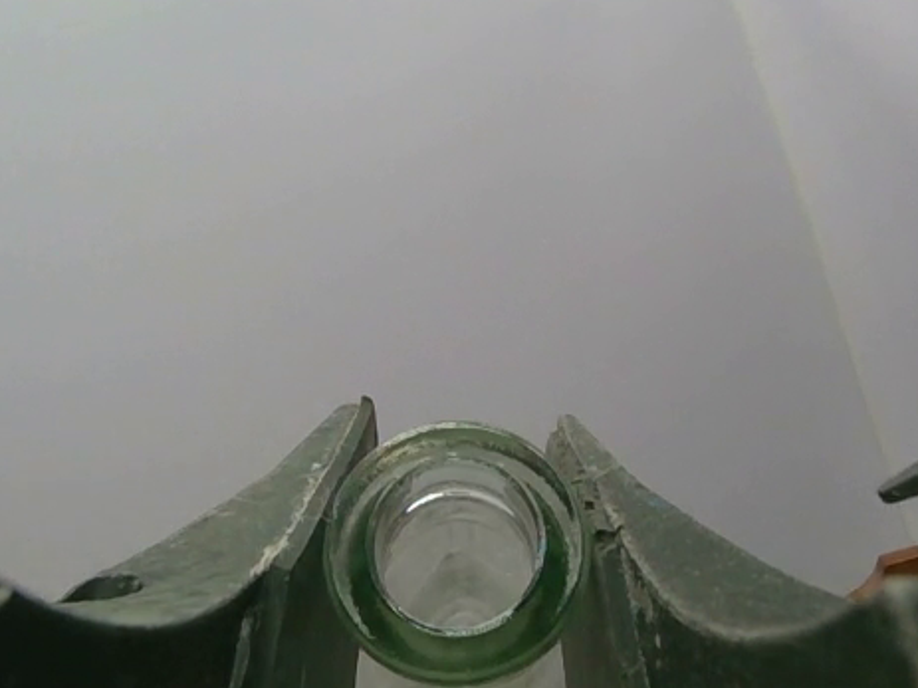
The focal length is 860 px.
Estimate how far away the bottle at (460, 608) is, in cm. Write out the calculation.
Actual size ≈ 2.7 cm
Edges: (340, 608), (568, 608)
Size in pixels = 568 - 340 = 228 px
Depth = focal length · actual size / size in pixels = 860 · 2.7 / 228 = 10.2 cm
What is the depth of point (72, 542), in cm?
63.0
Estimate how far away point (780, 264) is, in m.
0.87
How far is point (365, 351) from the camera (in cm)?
71.7
